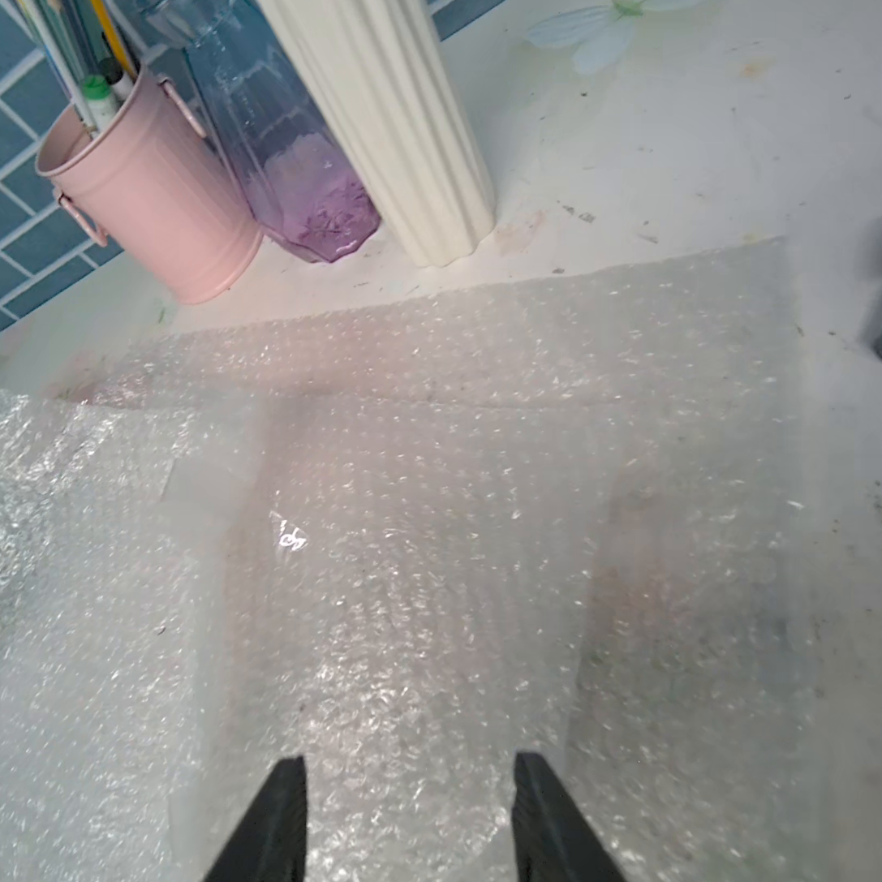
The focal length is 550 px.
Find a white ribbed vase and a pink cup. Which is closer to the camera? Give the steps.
White ribbed vase: at (346, 12), depth ≈ 21.0 cm
Pink cup: at (146, 178), depth ≈ 34.2 cm
Comparison: 21.0 < 34.2
Closer: white ribbed vase
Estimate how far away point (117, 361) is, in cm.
44.0
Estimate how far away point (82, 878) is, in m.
0.252
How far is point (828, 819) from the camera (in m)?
0.151
